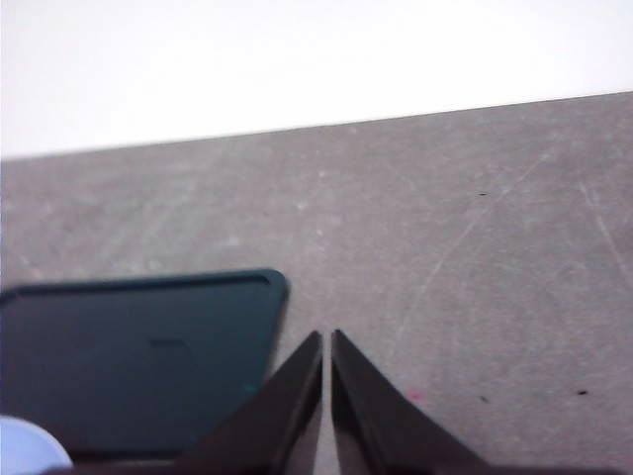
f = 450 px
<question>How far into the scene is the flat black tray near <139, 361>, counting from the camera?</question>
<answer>12.0in</answer>
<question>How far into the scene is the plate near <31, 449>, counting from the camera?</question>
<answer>9.6in</answer>
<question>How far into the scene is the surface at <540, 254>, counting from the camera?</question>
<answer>14.2in</answer>
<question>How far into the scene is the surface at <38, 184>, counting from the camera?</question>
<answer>25.7in</answer>
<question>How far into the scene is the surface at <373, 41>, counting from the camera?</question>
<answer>25.7in</answer>
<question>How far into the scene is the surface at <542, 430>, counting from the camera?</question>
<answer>9.2in</answer>
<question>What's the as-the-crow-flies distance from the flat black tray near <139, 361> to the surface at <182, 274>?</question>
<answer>3.9in</answer>
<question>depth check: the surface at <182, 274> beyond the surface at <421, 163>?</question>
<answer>Nope</answer>
